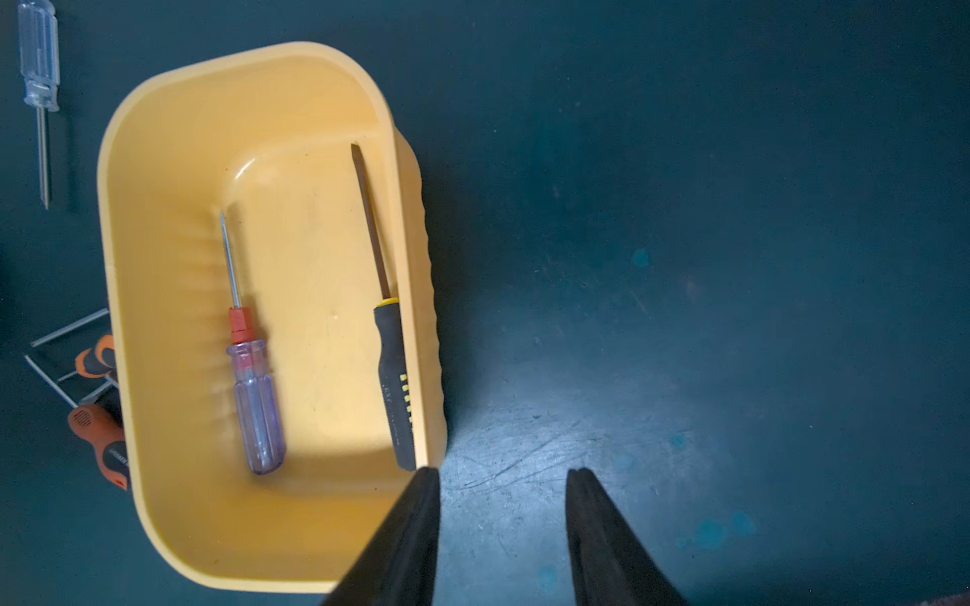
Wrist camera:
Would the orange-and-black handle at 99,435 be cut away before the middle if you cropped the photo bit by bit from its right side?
no
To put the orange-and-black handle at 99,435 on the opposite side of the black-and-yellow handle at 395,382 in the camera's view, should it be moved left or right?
right
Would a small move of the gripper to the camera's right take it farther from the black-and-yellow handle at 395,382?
yes
